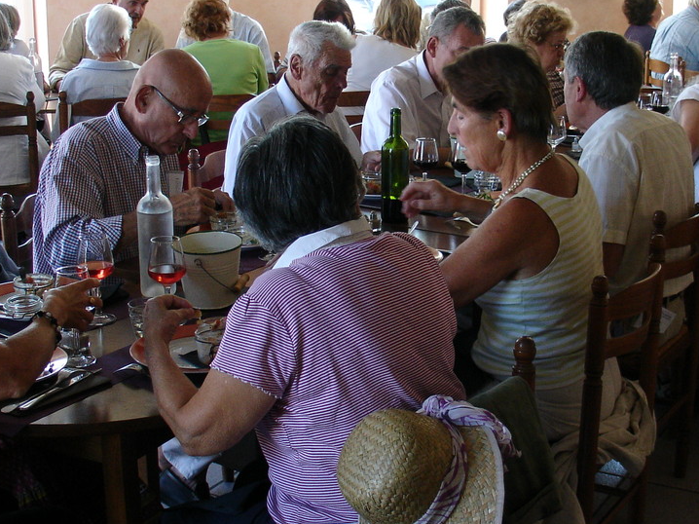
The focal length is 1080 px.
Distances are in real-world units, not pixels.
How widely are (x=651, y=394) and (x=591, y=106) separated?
909 mm

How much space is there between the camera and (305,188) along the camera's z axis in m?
1.78

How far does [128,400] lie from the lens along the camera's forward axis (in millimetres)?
1868

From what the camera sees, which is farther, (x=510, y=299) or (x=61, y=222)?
(x=61, y=222)

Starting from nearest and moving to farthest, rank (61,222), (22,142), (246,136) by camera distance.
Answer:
(61,222) < (246,136) < (22,142)

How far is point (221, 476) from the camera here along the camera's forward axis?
2.96m

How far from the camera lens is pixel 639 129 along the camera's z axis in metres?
2.96

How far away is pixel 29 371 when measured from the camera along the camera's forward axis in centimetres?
179

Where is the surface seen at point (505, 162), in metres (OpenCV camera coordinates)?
(0.36, -0.23, 2.50)

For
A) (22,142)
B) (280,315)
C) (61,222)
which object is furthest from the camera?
(22,142)

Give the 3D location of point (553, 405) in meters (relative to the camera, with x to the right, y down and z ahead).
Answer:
(0.45, 0.32, 2.38)

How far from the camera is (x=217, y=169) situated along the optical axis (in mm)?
4230

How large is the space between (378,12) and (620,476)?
3.33 meters

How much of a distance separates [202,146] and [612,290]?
2.35 m

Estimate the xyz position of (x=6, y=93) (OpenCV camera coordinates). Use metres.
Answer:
(-1.70, -0.83, 5.46)

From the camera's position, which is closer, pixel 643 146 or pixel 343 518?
pixel 343 518

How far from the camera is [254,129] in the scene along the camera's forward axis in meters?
3.60

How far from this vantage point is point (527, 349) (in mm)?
1832

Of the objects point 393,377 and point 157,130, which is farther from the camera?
point 157,130

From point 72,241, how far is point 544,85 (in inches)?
48.4

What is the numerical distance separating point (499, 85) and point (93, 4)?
6583mm

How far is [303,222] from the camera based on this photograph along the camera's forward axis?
181 centimetres

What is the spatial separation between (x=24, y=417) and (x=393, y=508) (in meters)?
0.69
